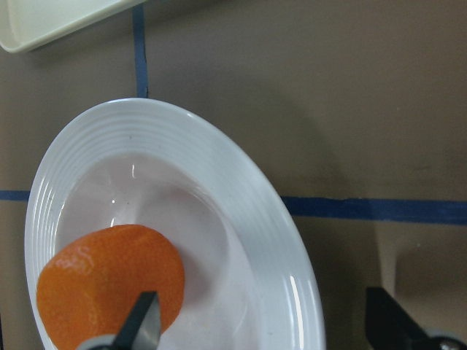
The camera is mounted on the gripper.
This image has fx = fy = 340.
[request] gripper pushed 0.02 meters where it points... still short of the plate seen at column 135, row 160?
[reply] yes
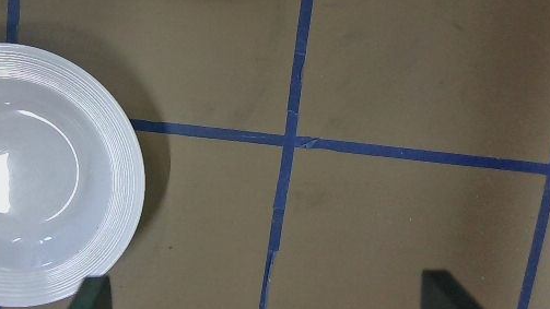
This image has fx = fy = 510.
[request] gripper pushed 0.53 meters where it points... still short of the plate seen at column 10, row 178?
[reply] no
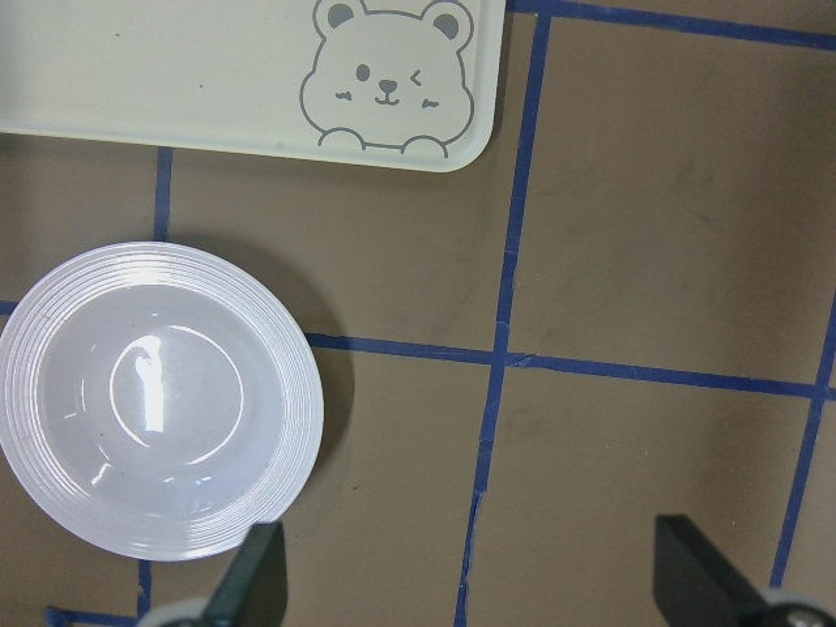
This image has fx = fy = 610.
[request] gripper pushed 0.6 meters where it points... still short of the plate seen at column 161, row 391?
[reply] no
